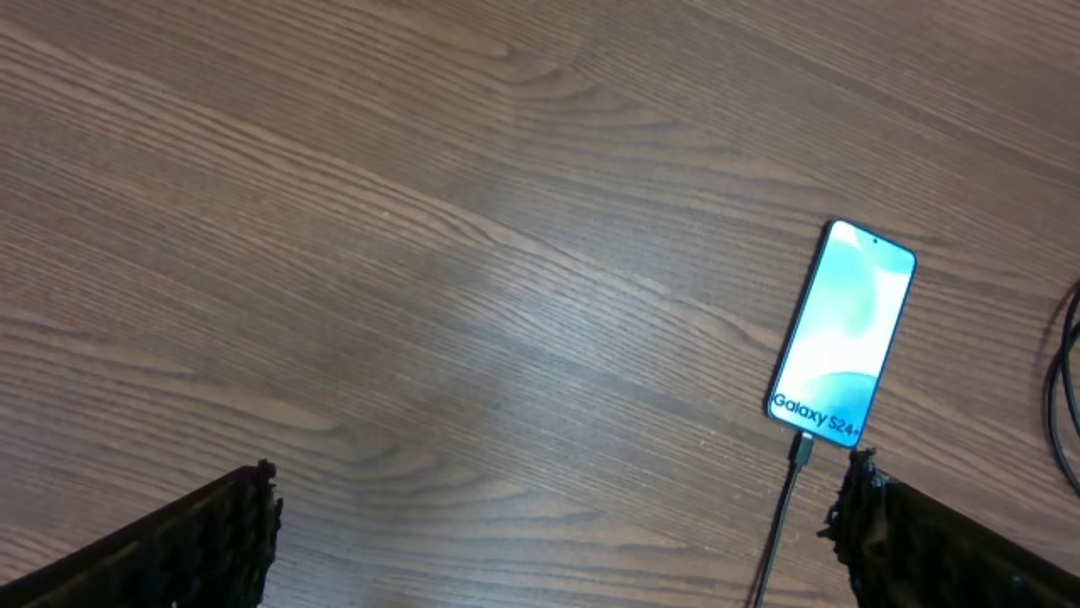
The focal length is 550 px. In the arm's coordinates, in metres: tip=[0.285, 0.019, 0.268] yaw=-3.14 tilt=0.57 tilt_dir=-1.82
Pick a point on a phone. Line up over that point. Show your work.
Phone: at (842, 335)
Spot straight below the gripper: (474, 392)
Gap right in the picture ≈ 0.265 m
Gap up in the picture ≈ 0.043 m
Picture right, in the arm's axes = (cos(yaw), sin(yaw)) = (cos(-3.14), sin(-3.14)) = (-1.000, -0.002)
Picture up, in the arm's axes = (-sin(yaw), cos(yaw)) = (0.002, -1.000)
Move = gap right · picture right + gap up · picture up = 0.265 · (-1.000, -0.002) + 0.043 · (0.002, -1.000) = (-0.265, -0.044) m
Goal = tip + move = (0.285, 0.019) + (-0.265, -0.044) = (0.020, -0.025) m
Length of the move = √((-0.265)² + (-0.044)²) = 0.269 m
Lined up already (within 0.02 m)? 0.269 ≥ 0.02, so no
